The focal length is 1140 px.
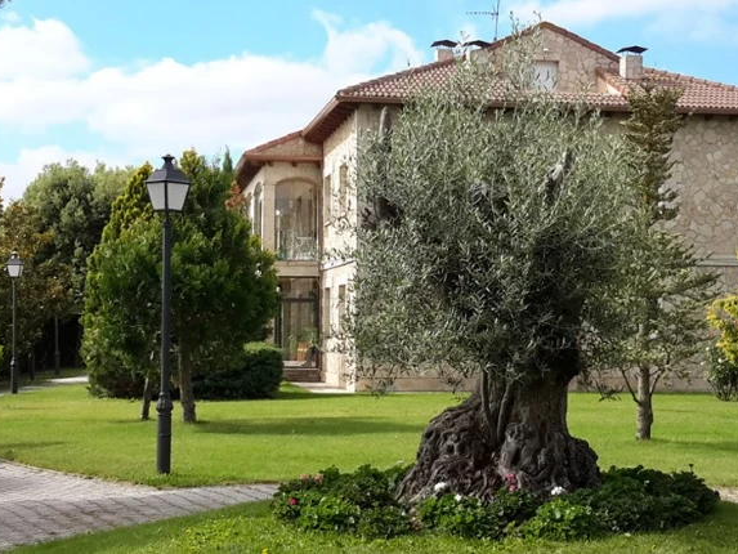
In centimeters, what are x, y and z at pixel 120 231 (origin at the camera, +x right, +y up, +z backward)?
(-446, 82, -2069)

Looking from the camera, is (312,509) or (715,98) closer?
(312,509)

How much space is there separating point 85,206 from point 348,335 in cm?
3816

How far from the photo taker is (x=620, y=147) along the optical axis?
31.2 feet

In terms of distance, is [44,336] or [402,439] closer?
[402,439]

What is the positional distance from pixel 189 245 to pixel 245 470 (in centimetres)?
603

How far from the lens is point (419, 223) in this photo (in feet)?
28.5

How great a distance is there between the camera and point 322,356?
31777 mm

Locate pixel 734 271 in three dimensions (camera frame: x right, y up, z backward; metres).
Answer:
(8.88, 0.14, -27.38)

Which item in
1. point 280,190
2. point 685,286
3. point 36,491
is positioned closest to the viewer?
point 36,491

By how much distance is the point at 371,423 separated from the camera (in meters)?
18.3

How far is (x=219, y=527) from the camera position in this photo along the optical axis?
8.92m

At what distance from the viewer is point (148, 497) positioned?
1136 cm

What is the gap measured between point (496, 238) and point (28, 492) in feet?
20.5

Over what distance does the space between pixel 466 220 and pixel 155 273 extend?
10.2 meters

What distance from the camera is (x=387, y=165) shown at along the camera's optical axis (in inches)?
358

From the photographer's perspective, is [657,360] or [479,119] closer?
[479,119]

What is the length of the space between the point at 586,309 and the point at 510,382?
859 millimetres

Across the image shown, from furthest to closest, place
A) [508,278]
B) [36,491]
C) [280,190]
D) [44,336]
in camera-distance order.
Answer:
[44,336], [280,190], [36,491], [508,278]

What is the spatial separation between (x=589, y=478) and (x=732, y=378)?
53.3 feet

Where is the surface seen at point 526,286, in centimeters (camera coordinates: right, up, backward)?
(116, -7, -838)

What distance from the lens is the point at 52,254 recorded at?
4502 cm

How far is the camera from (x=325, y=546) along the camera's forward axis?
8159mm
